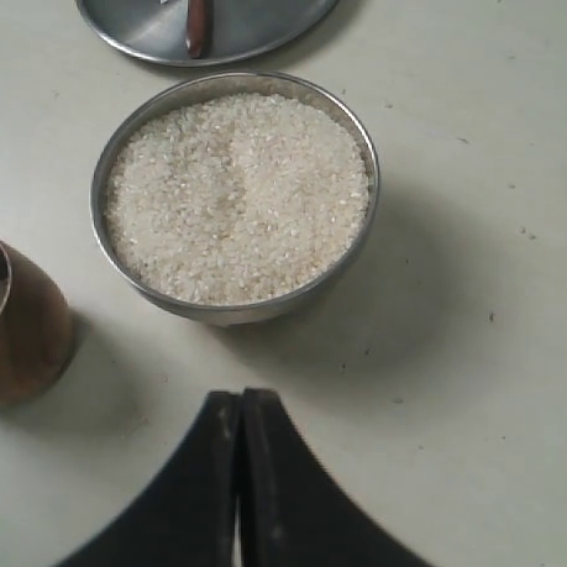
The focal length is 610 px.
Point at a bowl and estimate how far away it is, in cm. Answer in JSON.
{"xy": [203, 89], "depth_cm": 32.4}
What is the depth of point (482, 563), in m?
0.26
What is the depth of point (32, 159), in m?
0.39
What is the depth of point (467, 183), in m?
0.35
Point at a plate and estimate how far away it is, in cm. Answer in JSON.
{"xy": [145, 30], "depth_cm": 42.2}
